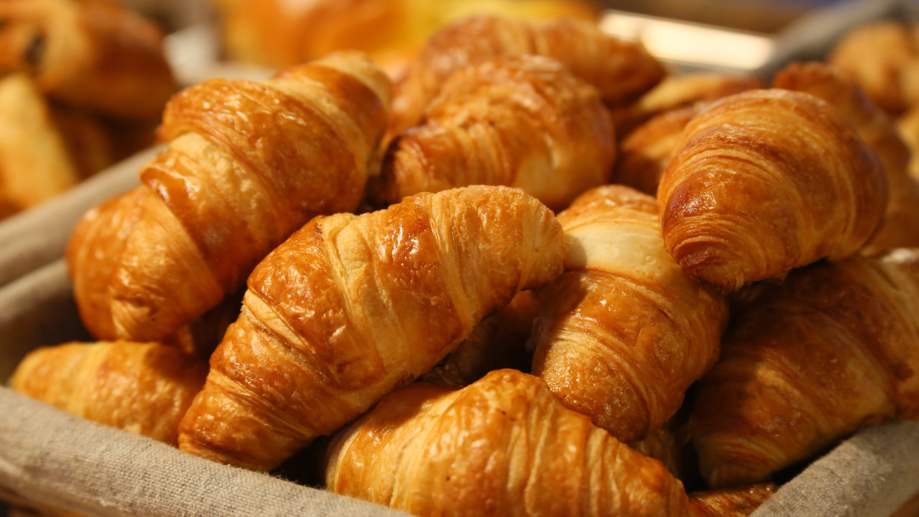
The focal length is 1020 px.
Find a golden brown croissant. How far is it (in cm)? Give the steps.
Pixel: (364, 316)
Endpoints: (179, 437), (535, 200)
Apparent size = √((535 − 179)² + (437 − 200)²) = 428 px
True size ≈ 12.5 cm
Depth = focal length × true size ÷ apparent size = 1020 × 12.5 ÷ 428 = 29.8 cm
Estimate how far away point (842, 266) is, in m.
0.331
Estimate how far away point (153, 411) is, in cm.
33.2
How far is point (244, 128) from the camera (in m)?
0.320
